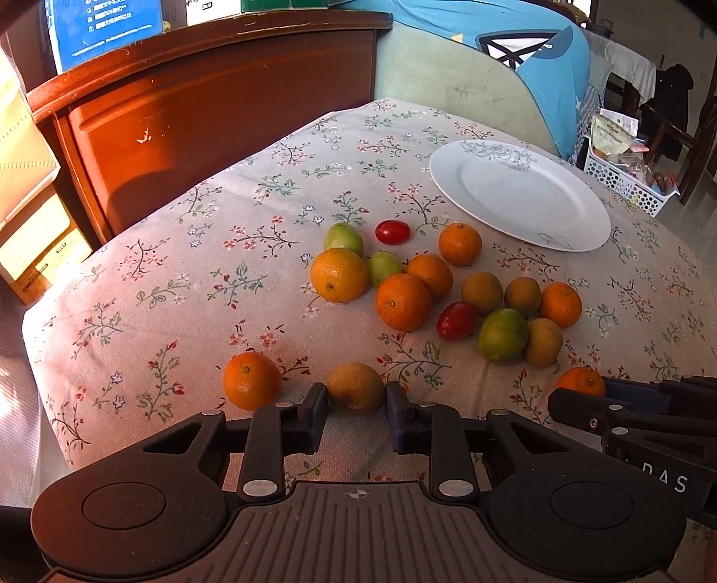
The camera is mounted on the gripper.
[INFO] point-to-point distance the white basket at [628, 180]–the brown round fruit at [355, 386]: 1340mm
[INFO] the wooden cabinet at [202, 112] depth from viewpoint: 272mm
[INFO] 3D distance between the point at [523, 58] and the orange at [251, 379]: 482mm
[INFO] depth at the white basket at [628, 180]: 873mm
